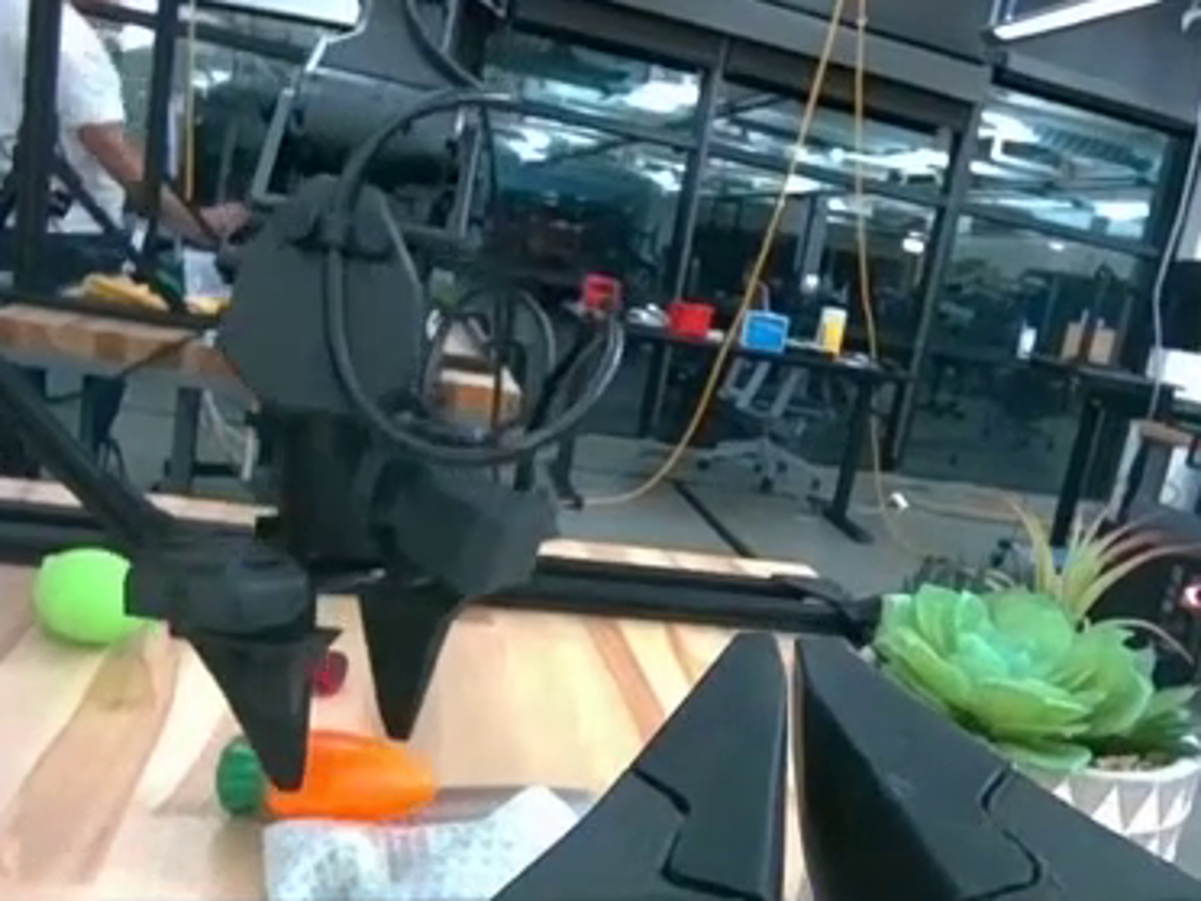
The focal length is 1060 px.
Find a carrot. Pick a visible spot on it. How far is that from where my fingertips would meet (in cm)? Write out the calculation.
Where the fingertips would meet: at (815, 677), depth ≈ 10.9 cm
Carrot: at (369, 783), depth ≈ 43.7 cm
Ahead = object depth - fingertip depth = 43.7 - 10.9 = 32.8 cm
Right of the fingertips ≈ -15.4 cm
Down from the fingertips ≈ 10.0 cm
Total distance = sqrt(ahead^2 + right^2 + down^2) = sqrt(32.8^2 + (-15.4)^2 + 10.0^2) = 37.6 cm
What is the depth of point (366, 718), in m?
0.562
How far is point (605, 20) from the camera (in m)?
4.365
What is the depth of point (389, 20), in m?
0.426
